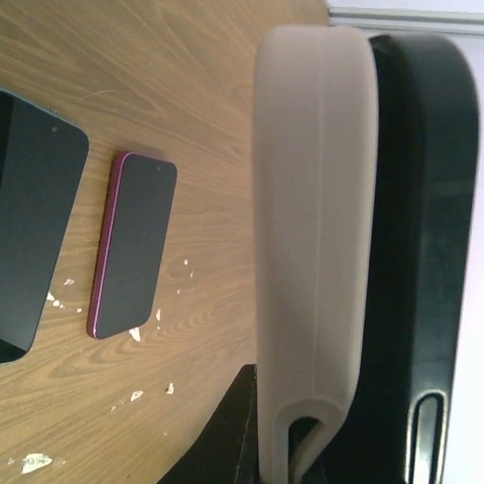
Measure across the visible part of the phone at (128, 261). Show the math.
Physical size ≈ 14.5 cm
Opposite edges: (115, 334), (147, 156)
Size in the image = √((147 - 115)² + (334 - 156)²) = 181 px
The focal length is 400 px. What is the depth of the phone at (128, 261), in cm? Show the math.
Depth = focal length × physical size / size in the image = 400 × 14.5 / 181 = 32.0 cm
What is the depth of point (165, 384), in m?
0.43
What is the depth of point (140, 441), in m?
0.41
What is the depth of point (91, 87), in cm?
25.2
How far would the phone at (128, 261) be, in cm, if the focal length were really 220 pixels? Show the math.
Depth = focal length × physical size / size in the image = 220 × 14.5 / 181 = 17.6 cm
